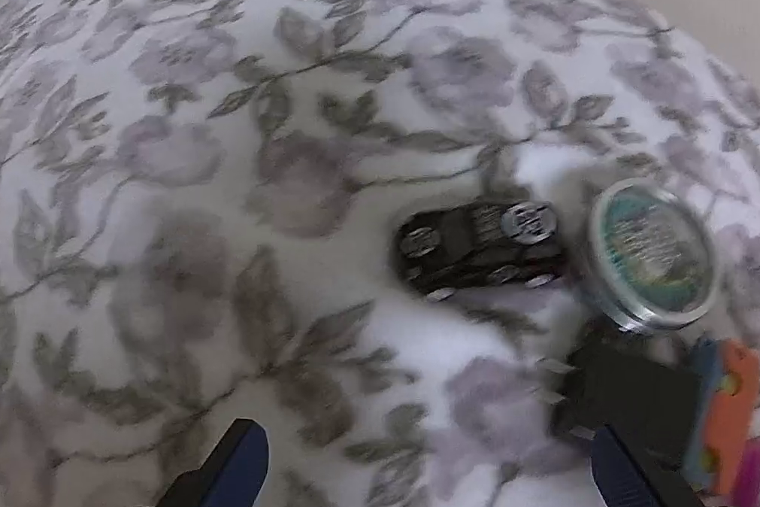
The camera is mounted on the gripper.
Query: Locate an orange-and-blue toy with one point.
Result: 726,418
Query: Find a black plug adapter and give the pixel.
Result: 630,402
